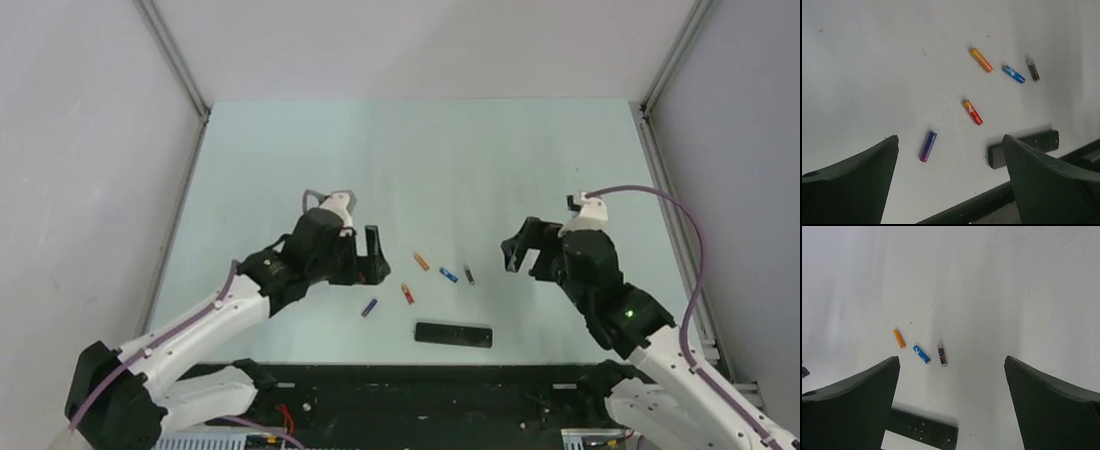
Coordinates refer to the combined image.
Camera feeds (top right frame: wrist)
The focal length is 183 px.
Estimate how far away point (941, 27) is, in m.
0.25
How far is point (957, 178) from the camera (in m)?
0.28
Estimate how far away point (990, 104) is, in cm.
29.1
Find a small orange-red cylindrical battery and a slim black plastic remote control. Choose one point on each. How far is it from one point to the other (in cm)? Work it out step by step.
Small orange-red cylindrical battery: at (972, 112), depth ≈ 27.2 cm
Slim black plastic remote control: at (1039, 140), depth ≈ 32.5 cm
Offset across the image ≈ 13.6 cm
Depth offset = 32.5 − 27.2 = 5.3 cm
Total distance = √(offset across the image² + depth offset²) = √(13.6² + 5.3²) = 14.6 cm
